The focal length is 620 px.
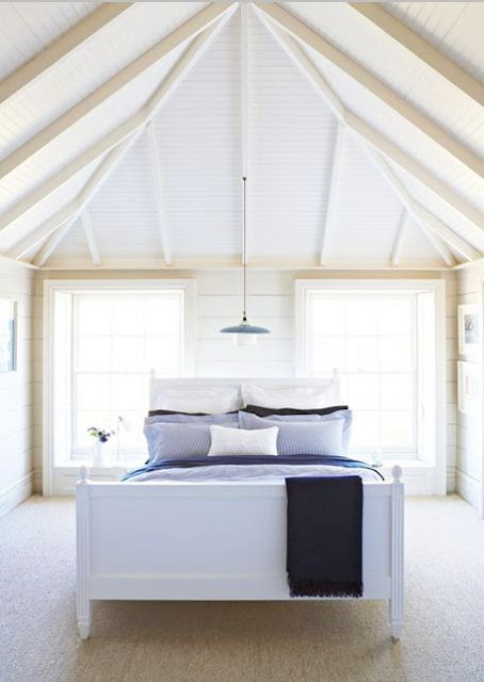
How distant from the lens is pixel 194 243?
6.05 m

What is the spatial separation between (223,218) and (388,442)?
298cm

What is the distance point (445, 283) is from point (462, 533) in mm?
2458

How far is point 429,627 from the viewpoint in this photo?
3414 millimetres

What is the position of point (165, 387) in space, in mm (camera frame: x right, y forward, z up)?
(-707, 5742, -430)

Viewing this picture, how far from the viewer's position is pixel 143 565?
330 cm

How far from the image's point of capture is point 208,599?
3.27m

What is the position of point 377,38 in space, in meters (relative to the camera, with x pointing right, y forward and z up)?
(0.77, 3.50, 1.71)

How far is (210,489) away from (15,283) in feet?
11.2

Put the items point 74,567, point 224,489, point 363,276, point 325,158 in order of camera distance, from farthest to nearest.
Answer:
point 363,276, point 325,158, point 74,567, point 224,489

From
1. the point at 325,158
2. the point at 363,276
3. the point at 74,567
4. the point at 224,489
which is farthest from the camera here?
the point at 363,276

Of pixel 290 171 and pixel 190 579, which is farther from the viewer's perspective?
pixel 290 171

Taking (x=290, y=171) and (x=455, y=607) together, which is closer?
(x=455, y=607)

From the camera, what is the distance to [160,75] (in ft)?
14.3

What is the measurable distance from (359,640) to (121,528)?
55.0 inches

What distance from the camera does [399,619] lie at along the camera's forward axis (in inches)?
128

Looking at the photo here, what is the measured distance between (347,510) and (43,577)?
2.19m

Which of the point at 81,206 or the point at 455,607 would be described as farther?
the point at 81,206

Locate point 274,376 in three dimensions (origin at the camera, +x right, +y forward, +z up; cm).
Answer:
(33, 624, -36)

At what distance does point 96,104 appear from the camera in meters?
3.90

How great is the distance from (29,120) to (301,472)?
275 centimetres

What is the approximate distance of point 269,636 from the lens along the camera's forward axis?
3307mm

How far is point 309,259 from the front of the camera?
6.19m
